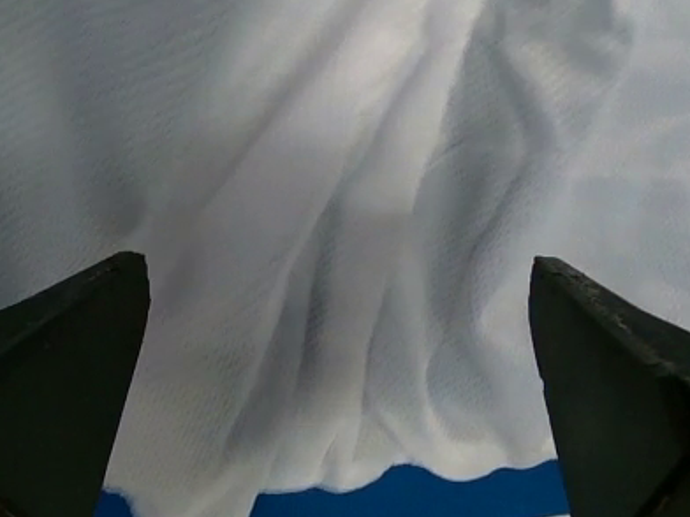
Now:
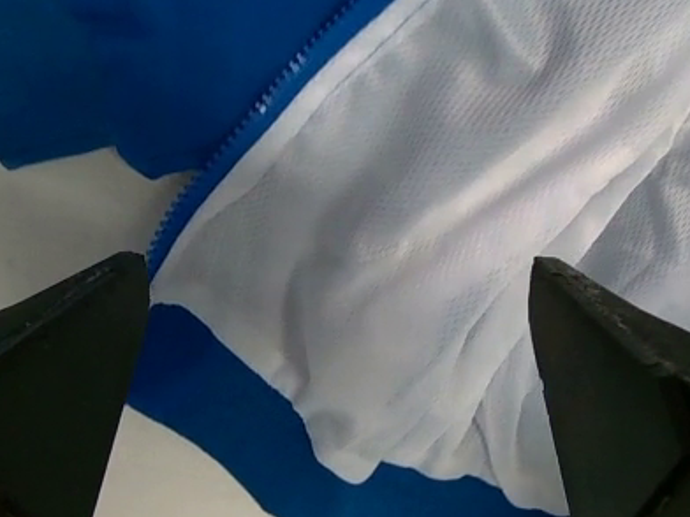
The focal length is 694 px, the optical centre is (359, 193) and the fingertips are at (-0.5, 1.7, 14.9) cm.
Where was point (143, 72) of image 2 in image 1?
out of view
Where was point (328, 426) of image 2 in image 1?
[144, 512]
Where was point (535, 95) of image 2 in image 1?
out of view
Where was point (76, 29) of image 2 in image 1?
out of view
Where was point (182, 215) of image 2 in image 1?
out of view
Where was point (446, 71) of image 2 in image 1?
[59, 1]
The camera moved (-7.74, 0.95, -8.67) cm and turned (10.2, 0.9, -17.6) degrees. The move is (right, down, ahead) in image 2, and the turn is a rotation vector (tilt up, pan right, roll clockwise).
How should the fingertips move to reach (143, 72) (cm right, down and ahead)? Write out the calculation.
In image 1: out of view, so can't triangulate
Depth by eye ≈ 20.2 cm
Right of the camera = (x - centre x) × depth / focal length = (143 - 359) × 20.2 / 694 = -6.3 cm
Down from the camera = (y - centre y) × depth / focal length = (72 - 193) × 20.2 / 694 = -3.5 cm
Offset = (right, down, depth) - fingertips = (-6.3, -3.5, 20.2) - (-0.5, 1.7, 14.9) = (-5.8, -5.2, 5.3) cm
Between the fingers? no
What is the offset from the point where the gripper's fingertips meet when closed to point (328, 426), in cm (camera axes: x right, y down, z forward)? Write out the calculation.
In image 1: (144, 512)
Lens distortion: small
Without the rotation = (144, 512) rotated by (-10.2, -0.9, 17.6) degrees = (-5, 583)
Disparity in x = -5 - 328 = -333 px
Pixels from centre = -5 - 359 = -364 px
Depth = (focal length × move right - pixels from centre × move ahead) / disparity = (694 × (-7.74) - (-364) × (-8.67)) / (-333) = (-5371.56 - 3155.88) / (-333) = -8527.44 / (-333) = 25.6 cm
Right of the camera = (x - centre x) × depth / focal length = (328 - 359) × 25.6 / 694 = -1.1 cm
Down from the camera = (y - centre y) × depth / focal length = (426 - 193) × 25.6 / 694 = 8.6 cm
Offset = (right, down, depth) - fingertips = (-1.1, 8.6, 25.6) - (-0.5, 1.7, 14.9) = (-0.6, 6.9, 10.7) cm
Between the fingers? no
